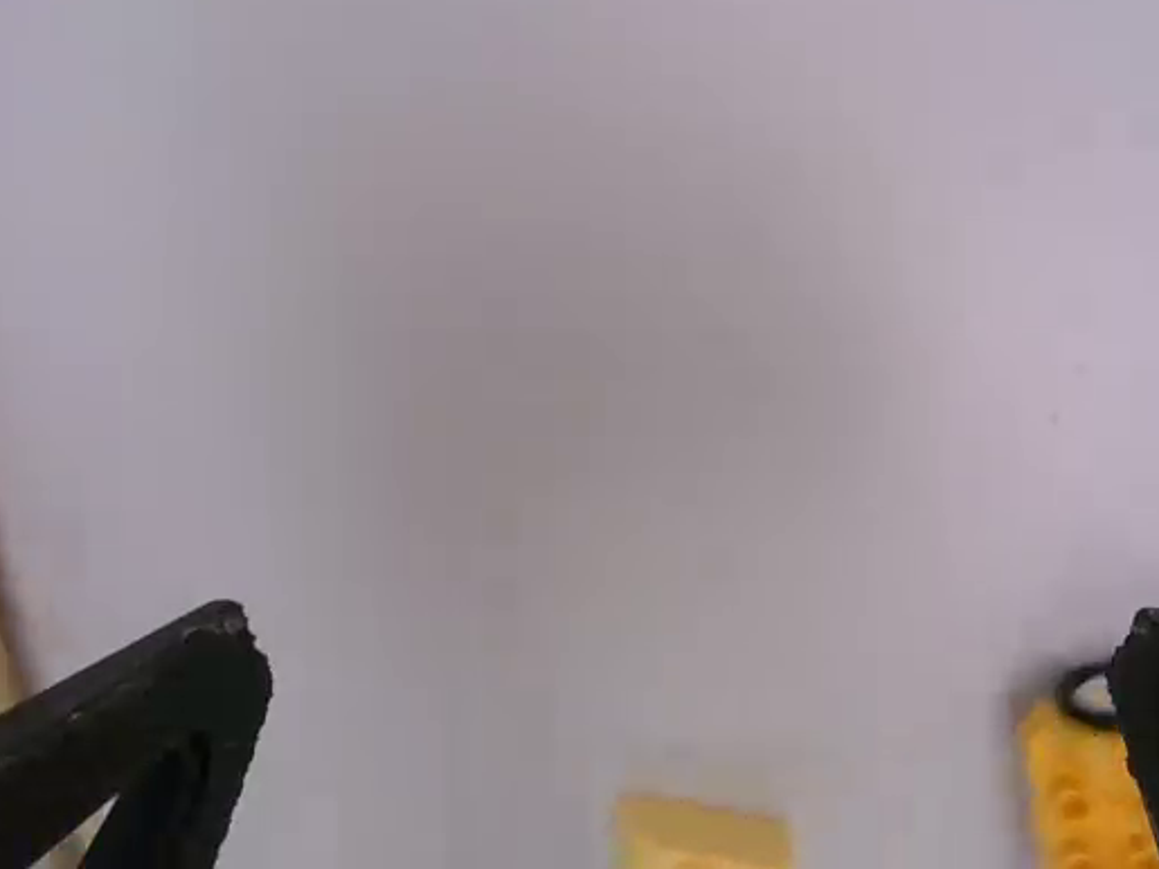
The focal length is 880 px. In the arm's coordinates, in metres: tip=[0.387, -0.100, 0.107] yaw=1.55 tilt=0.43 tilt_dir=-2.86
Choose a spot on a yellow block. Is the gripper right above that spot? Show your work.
Yellow block: at (665, 834)
Going straight down, the gripper lands at: (754, 448)
Error right in the image ≈ -0.024 m
Error up in the image ≈ -0.104 m
Image right, in the arm's axes = (cos(yaw), sin(yaw)) = (cos(1.55), sin(1.55)) = (0.021, 1.000)
Image up, in the arm's axes = (-sin(yaw), cos(yaw)) = (-1.000, 0.021)
Move = error right * image right + error up * image up = -0.024 * (0.021, 1.000) + (-0.104) * (-1.000, 0.021) = (0.103, -0.026) m
New position = tip + move = (0.387, -0.100) + (0.103, -0.026) = (0.490, -0.126) m
Length of the move = sqrt(0.103^2 + (-0.026)^2) = 0.106 m
Lined up (within 0.02 m)? 0.106 >= 0.02, so no
